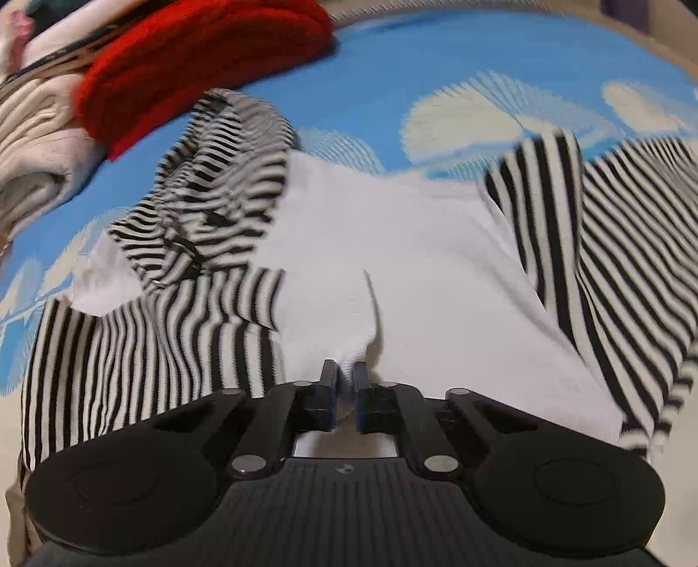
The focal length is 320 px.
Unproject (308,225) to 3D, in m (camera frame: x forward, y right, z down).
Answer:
(0.260, -0.032, -0.056)

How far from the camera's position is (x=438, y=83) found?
1.199 feet

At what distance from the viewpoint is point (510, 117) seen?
29.1 centimetres

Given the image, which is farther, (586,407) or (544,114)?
(544,114)

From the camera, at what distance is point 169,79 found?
1.579 feet

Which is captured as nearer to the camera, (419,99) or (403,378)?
(403,378)

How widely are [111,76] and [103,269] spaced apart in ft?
1.52

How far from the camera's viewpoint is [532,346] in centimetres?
16.5

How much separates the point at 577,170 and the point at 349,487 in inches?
9.26

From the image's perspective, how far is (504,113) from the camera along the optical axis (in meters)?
0.30

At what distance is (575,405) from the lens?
137 millimetres

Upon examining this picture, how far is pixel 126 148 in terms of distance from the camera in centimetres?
57.3

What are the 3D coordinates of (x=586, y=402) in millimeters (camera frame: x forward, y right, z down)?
(136, 129, 58)

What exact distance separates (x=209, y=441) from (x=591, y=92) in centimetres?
54.0

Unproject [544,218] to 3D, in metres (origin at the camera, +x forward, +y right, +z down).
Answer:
(0.185, 0.130, -0.051)

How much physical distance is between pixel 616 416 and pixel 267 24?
0.71 m

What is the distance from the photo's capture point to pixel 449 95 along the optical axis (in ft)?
1.12

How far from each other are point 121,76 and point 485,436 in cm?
76.1

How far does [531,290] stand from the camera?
7.11 inches

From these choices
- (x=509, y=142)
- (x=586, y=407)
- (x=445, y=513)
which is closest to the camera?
(x=445, y=513)

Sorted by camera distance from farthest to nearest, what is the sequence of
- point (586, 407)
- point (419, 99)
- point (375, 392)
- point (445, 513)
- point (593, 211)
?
1. point (419, 99)
2. point (593, 211)
3. point (586, 407)
4. point (375, 392)
5. point (445, 513)

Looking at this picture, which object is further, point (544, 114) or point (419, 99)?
point (419, 99)

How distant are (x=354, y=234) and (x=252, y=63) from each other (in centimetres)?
53.9
